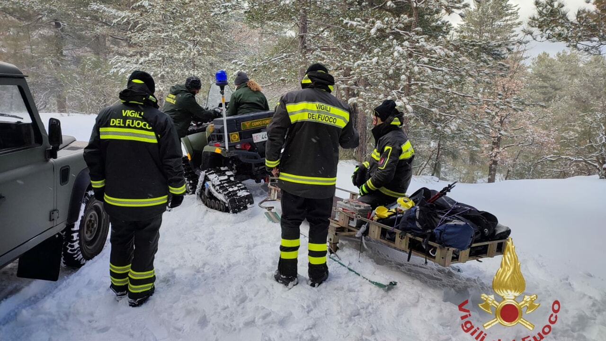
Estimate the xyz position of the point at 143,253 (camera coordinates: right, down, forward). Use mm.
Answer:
(-1387, 717, 2947)

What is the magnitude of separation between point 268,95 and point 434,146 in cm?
1205

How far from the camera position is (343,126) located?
3398mm

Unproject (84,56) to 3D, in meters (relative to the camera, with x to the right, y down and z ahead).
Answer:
(-13.57, -7.09, 21.14)

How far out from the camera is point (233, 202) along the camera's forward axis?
5.20 metres

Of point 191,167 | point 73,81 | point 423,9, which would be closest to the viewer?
point 191,167

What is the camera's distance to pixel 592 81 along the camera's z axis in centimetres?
2397

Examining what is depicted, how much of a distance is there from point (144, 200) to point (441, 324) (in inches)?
105

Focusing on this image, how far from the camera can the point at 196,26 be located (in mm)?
14922

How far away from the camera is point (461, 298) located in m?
3.27

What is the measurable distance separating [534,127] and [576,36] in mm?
19518

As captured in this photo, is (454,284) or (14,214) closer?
(14,214)

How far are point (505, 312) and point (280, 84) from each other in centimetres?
1217

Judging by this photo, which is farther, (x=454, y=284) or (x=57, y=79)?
(x=57, y=79)

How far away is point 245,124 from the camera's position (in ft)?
18.6

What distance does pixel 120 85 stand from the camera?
2072 cm

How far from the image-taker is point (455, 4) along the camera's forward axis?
26.3 feet

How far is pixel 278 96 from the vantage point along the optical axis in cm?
1734

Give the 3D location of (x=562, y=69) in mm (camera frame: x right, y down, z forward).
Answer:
(21905, -8487, 28641)

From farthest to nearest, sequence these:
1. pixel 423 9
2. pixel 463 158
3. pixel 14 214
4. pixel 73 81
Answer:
pixel 463 158
pixel 73 81
pixel 423 9
pixel 14 214

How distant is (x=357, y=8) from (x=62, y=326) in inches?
379

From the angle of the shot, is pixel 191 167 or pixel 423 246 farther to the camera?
pixel 191 167

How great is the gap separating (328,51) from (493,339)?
1046cm
